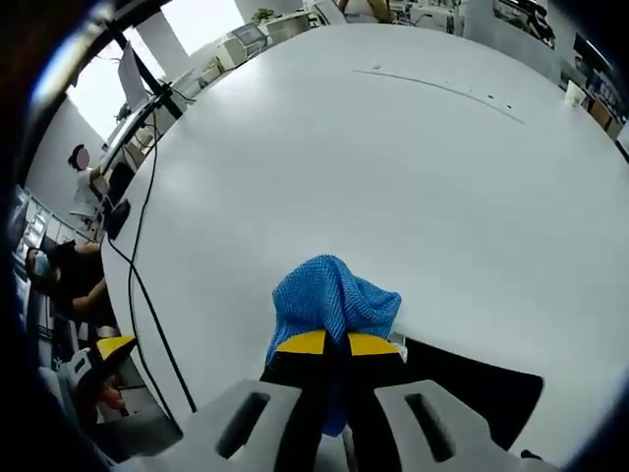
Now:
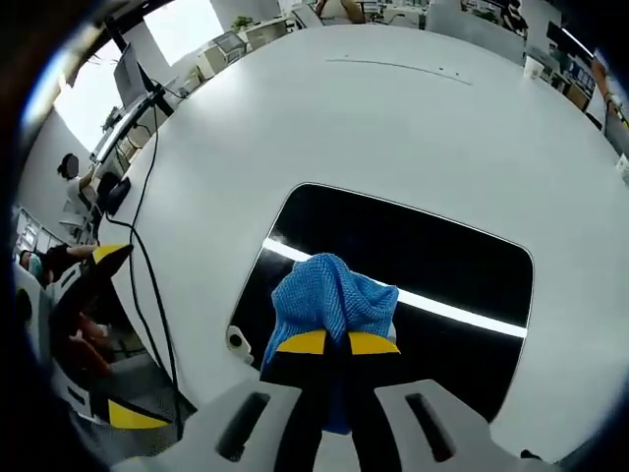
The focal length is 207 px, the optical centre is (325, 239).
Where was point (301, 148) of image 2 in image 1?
[314, 235]
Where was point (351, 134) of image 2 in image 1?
[385, 218]
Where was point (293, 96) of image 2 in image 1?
[308, 129]
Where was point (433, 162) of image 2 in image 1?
[483, 279]
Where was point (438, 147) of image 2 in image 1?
[493, 251]
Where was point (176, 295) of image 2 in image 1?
[180, 377]
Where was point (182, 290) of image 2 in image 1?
[185, 376]
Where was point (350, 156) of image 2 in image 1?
[380, 264]
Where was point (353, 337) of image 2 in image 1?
on the gripper
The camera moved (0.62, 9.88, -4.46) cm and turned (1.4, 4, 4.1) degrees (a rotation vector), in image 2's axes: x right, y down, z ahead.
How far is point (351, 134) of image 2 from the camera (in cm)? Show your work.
Match in image 1: (385, 218)
Lens distortion: too large to triangulate
Estimated depth ~ 20.2 cm
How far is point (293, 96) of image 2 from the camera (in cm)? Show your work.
Match in image 1: (308, 129)
Lens distortion: too large to triangulate
Estimated depth ~ 26.0 cm
